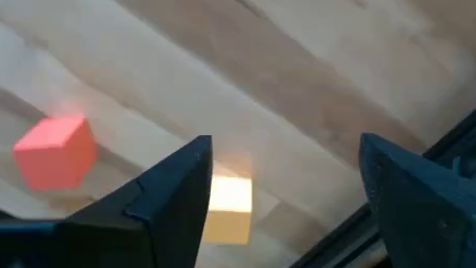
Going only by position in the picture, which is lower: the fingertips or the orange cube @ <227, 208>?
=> the orange cube @ <227, 208>
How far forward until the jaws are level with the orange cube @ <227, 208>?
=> 7.7 cm
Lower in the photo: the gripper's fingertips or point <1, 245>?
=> point <1, 245>
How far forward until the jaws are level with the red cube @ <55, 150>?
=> 6.9 cm
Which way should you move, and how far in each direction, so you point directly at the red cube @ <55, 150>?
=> 12.3 cm to the left; 4.2 cm down
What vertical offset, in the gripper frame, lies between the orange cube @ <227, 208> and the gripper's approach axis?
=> 8.7 cm down
